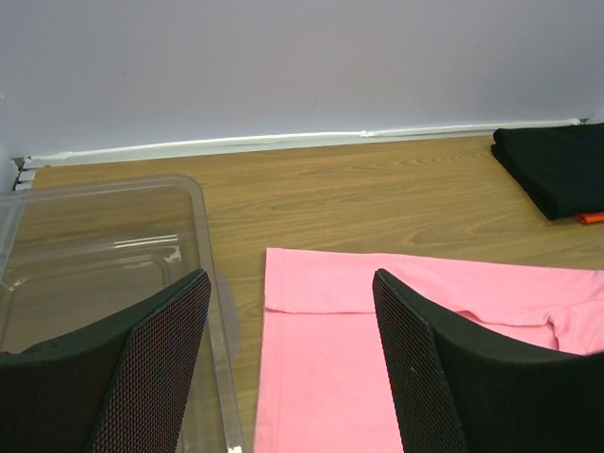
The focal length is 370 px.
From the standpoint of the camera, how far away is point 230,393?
33.6cm

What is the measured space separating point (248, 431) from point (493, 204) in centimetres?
52.3

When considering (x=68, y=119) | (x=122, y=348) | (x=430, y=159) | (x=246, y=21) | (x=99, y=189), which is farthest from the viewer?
(x=430, y=159)

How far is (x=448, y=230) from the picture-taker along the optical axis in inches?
22.85

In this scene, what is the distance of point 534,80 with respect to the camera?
745mm

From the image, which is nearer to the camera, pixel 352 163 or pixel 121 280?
pixel 121 280

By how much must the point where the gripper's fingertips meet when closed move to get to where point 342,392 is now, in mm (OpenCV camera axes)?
(48, 163, 262)

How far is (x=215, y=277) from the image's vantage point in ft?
1.315

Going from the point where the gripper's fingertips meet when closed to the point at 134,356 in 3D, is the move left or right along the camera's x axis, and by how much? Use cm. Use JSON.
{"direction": "left", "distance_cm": 3.4}

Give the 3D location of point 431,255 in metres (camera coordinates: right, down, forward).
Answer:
(0.188, 0.035, 0.546)

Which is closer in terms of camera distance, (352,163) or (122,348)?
(122,348)

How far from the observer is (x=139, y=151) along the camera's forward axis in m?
0.637

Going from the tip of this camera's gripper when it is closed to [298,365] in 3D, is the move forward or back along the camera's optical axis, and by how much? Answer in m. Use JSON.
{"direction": "forward", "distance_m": 0.276}

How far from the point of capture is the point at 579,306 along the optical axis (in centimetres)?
51.1

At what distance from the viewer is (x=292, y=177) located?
622 millimetres

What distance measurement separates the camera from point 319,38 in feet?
1.904

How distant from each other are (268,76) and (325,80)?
100 mm

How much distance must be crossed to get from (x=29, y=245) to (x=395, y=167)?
576mm

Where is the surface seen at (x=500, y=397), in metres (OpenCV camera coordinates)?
(0.029, 0.025, 0.055)

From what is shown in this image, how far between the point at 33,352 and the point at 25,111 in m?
0.649

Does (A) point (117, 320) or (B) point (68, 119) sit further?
(B) point (68, 119)

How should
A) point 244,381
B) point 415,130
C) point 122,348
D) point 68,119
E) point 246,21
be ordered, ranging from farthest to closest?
point 415,130
point 68,119
point 246,21
point 244,381
point 122,348

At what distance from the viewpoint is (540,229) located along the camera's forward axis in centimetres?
60.2

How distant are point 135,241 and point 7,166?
0.915ft

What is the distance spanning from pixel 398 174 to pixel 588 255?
324mm

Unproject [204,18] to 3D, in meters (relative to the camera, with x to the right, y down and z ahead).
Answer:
(-0.143, -0.304, 0.520)

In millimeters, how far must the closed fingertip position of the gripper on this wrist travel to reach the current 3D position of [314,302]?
337
